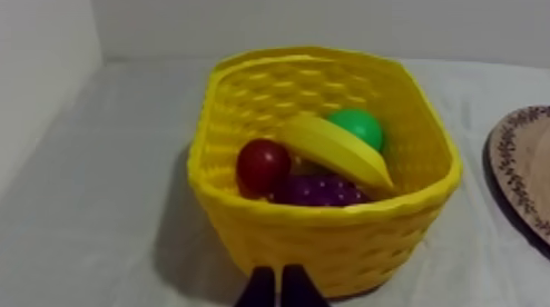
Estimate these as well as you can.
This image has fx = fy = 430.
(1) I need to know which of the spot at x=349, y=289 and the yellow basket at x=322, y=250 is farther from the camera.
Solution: spot at x=349, y=289
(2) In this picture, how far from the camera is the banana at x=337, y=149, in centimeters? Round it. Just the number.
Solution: 37
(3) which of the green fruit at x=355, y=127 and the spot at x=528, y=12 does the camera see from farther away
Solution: spot at x=528, y=12
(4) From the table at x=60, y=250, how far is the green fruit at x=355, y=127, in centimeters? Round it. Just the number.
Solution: 31
